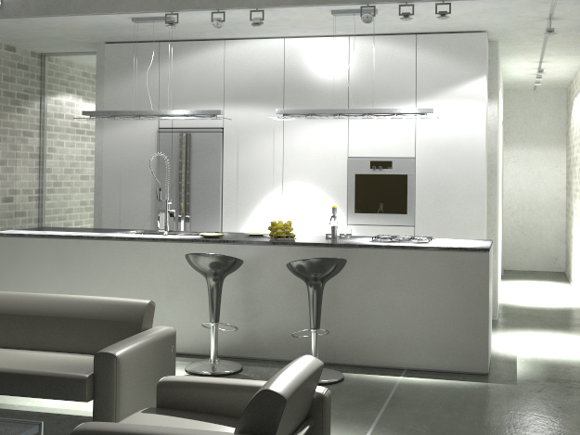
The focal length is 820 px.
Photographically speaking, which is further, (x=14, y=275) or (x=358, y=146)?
(x=358, y=146)

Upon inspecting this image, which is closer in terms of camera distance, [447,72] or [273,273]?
[273,273]

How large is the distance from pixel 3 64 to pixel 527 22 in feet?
19.0

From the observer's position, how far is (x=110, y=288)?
719 cm

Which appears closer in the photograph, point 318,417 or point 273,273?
point 318,417

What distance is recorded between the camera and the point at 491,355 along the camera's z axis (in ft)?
23.3

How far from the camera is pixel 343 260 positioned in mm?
6104

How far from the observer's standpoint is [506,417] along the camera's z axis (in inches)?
208

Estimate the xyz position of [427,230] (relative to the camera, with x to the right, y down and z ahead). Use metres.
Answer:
(1.39, 0.13, 8.33)

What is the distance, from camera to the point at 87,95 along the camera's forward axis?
9.99 meters

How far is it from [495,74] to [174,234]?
3.79 meters

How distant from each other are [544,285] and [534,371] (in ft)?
18.1

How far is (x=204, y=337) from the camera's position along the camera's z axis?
22.9ft

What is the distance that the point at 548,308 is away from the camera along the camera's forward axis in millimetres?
9672

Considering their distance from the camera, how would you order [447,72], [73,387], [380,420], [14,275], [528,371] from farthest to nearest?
[447,72] → [14,275] → [528,371] → [380,420] → [73,387]

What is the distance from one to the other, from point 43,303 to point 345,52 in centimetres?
435

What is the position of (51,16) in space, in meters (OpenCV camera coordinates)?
(-2.24, -1.89, 7.69)

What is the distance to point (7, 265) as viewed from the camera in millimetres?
7448

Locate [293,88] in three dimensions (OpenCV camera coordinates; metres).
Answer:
(0.04, -1.36, 8.63)

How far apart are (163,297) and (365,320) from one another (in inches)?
68.3

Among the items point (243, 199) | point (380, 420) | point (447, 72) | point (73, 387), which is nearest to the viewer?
point (73, 387)

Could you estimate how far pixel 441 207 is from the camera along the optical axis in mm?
8282

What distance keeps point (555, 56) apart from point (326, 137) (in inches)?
127
